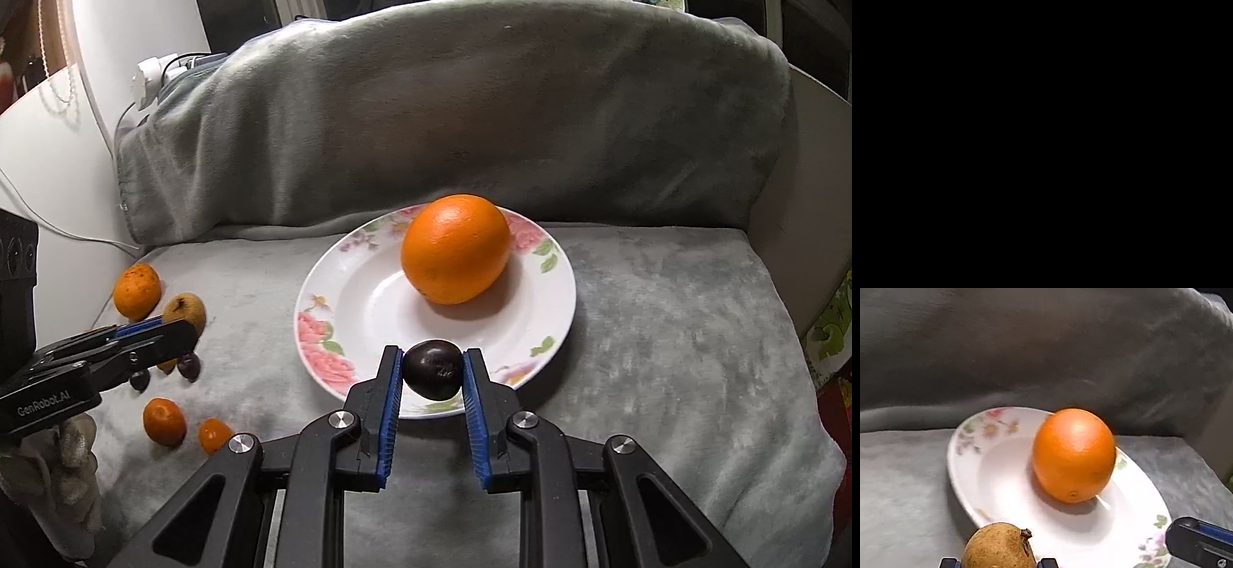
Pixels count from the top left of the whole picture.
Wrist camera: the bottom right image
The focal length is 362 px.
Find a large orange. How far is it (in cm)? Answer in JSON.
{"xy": [1073, 454], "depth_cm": 24.1}
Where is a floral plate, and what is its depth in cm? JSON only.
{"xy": [1006, 485], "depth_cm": 26.4}
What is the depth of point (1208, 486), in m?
0.393
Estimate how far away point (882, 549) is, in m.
0.198
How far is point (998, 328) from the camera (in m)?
0.258
